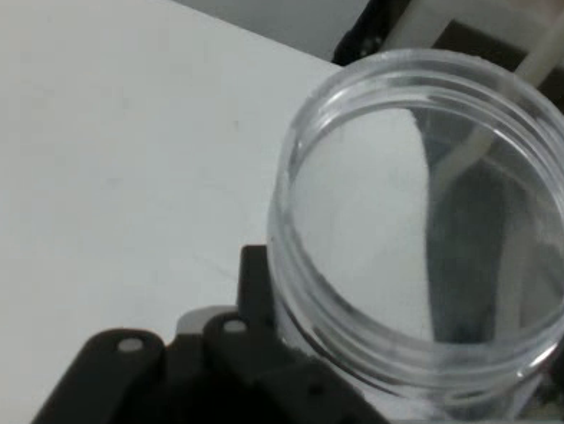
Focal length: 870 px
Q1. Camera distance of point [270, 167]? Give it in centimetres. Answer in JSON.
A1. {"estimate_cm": 70.7}

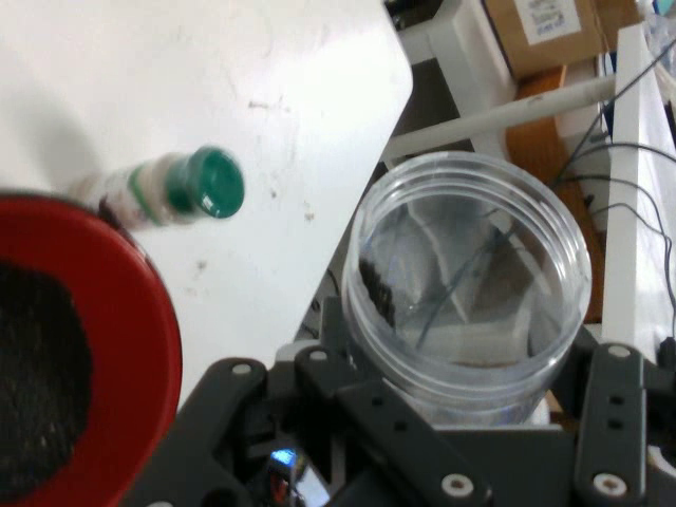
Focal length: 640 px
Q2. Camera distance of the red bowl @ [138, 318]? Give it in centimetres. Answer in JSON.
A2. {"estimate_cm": 33.9}

